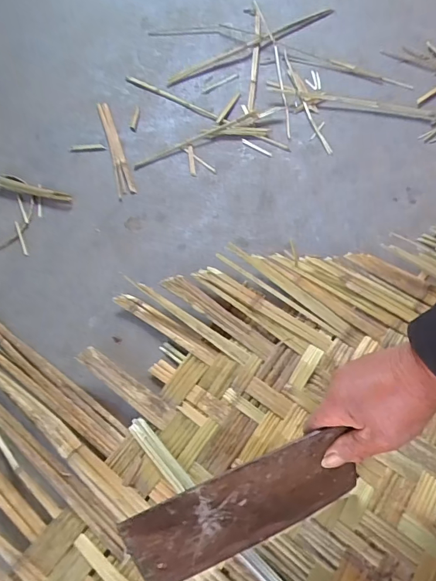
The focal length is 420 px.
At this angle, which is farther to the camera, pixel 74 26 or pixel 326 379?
pixel 74 26

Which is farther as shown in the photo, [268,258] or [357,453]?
[268,258]

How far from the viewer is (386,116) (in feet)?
2.290

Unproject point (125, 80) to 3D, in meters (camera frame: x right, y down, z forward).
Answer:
(-0.179, -0.408, 0.816)

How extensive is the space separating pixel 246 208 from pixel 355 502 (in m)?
0.398

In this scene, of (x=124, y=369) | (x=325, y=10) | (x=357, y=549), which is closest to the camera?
(x=357, y=549)

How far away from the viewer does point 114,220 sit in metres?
0.622

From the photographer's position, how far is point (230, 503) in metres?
0.345

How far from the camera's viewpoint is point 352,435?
336 mm

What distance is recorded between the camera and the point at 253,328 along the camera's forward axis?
1.648 ft

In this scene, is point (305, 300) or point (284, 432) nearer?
point (284, 432)

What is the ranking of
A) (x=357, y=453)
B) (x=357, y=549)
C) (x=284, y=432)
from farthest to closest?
(x=284, y=432) > (x=357, y=549) > (x=357, y=453)

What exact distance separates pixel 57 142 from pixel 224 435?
1.882 ft

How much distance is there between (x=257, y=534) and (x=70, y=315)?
0.334m

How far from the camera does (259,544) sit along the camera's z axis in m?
0.387

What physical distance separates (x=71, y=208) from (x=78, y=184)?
0.165ft

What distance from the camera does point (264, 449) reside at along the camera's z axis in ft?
1.395

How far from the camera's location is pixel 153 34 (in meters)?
0.896

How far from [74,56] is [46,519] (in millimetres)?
846

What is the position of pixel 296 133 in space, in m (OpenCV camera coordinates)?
(0.132, -0.262, 0.696)

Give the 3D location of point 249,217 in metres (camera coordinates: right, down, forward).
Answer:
(0.046, -0.106, 0.606)

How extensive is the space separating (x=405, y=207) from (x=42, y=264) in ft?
1.693

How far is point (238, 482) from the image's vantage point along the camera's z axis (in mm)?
335
